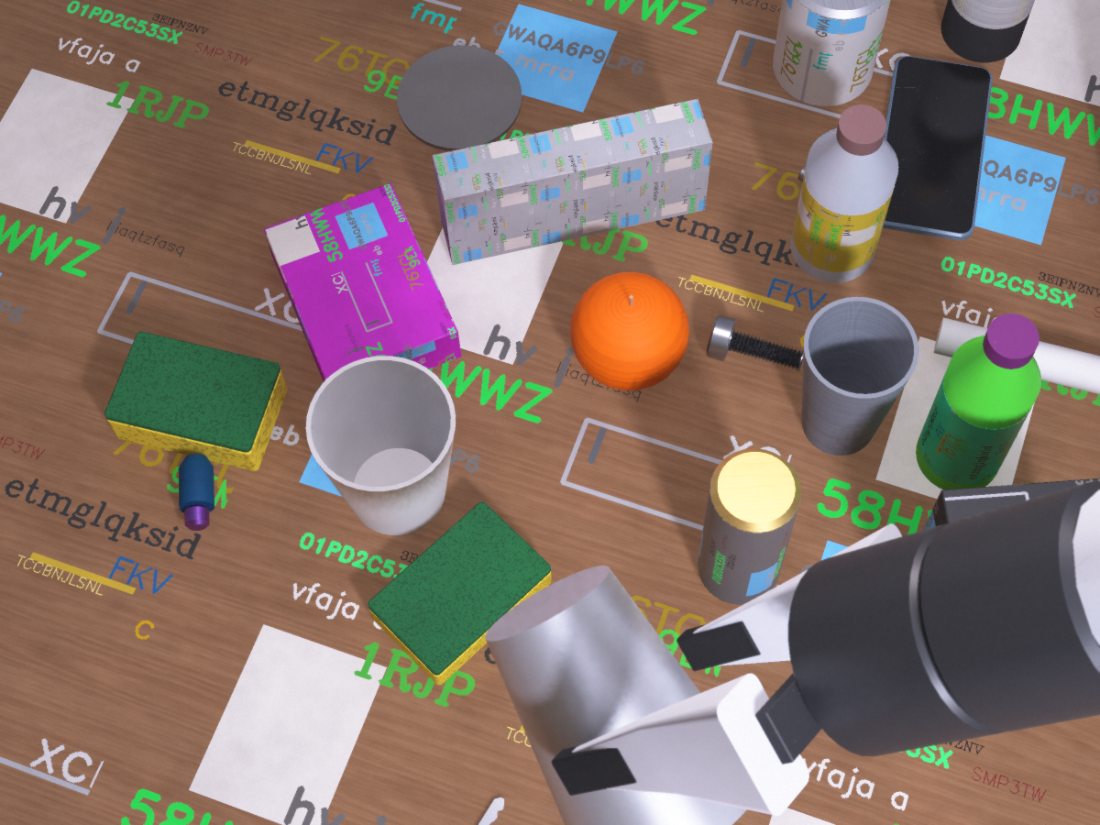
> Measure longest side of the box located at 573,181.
0.187 m
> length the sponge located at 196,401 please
0.107 m
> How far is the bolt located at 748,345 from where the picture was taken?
1.197 m
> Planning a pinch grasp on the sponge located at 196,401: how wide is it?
0.073 m
